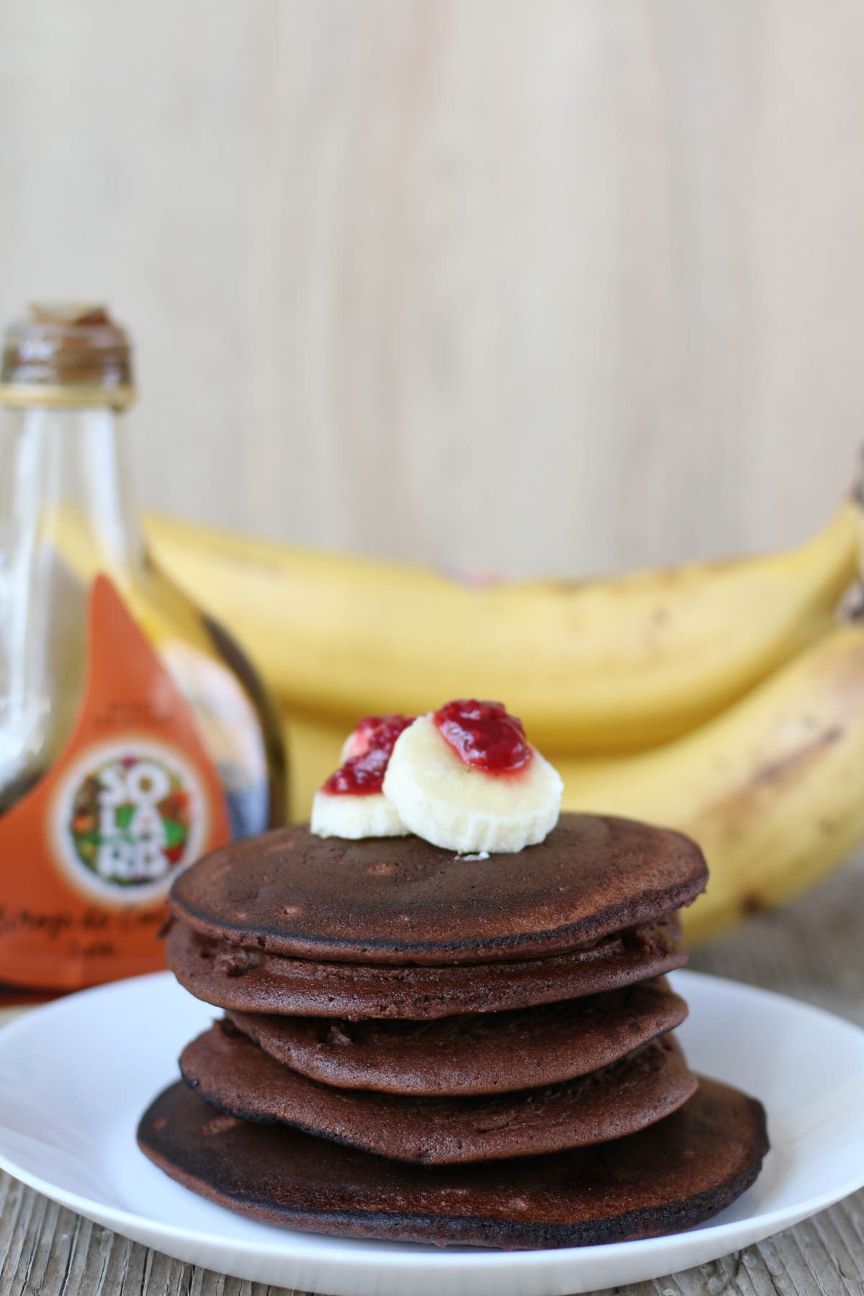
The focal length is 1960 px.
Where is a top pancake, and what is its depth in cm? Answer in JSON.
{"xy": [438, 892], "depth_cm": 35.3}
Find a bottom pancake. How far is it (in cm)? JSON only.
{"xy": [470, 1194], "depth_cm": 34.0}
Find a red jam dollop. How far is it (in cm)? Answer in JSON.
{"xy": [483, 735], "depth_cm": 38.0}
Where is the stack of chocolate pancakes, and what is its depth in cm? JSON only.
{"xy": [450, 1042], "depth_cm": 34.9}
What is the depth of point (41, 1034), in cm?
41.1
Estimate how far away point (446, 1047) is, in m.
0.348
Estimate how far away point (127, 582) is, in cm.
49.3
